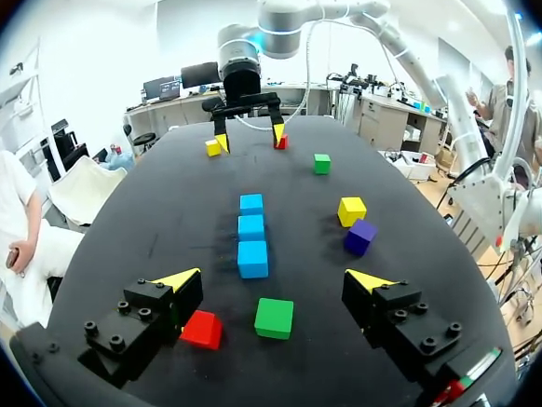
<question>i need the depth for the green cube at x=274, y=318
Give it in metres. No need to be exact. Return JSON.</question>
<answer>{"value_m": 0.15}</answer>
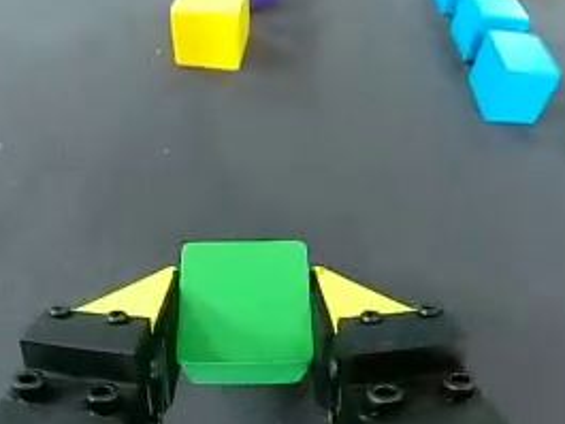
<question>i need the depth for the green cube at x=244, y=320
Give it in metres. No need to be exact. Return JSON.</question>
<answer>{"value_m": 0.09}</answer>
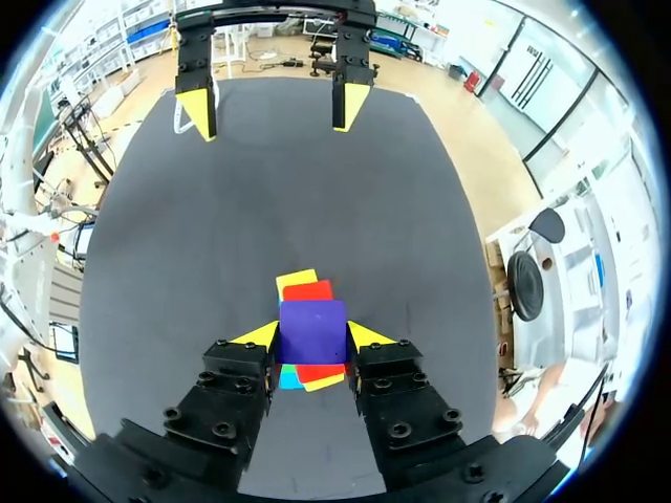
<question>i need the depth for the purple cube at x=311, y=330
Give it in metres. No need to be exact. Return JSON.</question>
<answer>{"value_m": 0.09}</answer>
